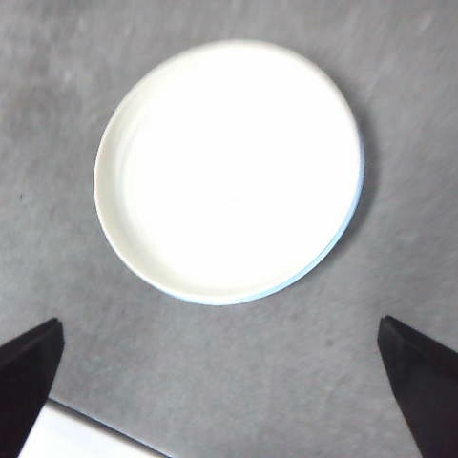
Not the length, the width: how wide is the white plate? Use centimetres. 20.5
